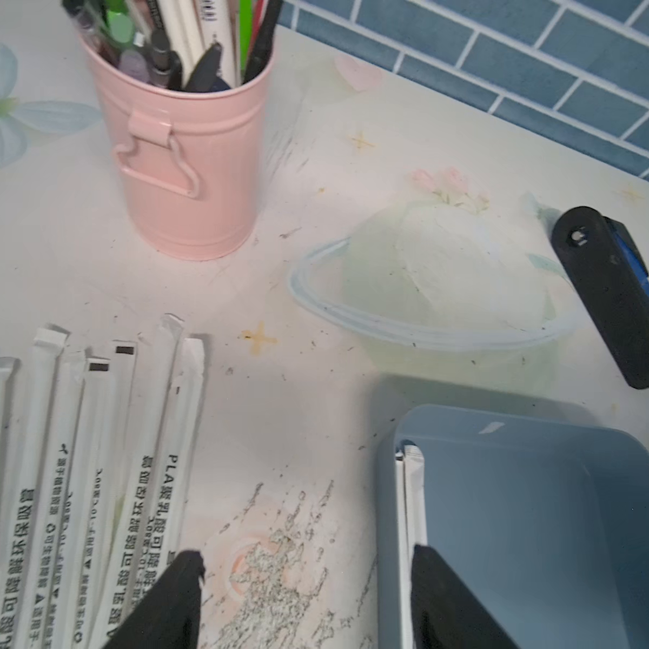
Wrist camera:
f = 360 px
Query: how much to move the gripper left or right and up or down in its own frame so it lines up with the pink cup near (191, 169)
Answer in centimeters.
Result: Go 5.8 centimeters to the left and 8.0 centimeters up.
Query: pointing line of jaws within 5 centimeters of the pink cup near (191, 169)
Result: Nope.
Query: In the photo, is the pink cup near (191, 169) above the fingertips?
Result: Yep.
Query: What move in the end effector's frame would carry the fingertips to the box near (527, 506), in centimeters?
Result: In the end effector's frame, the offset from the fingertips to the box near (527, 506) is 15.3 centimeters to the right, 11.6 centimeters down and 11.4 centimeters forward.
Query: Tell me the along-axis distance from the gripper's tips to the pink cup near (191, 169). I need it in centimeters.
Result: Approx. 14.2 centimeters.
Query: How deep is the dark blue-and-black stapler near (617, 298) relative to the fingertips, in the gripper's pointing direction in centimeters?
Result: About 23.5 centimeters along the axis.
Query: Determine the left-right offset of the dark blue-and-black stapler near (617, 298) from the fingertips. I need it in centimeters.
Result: Probably 27.0 centimeters to the right.
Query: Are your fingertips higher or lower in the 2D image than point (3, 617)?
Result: In the 2D image, the fingertips appear higher than point (3, 617).
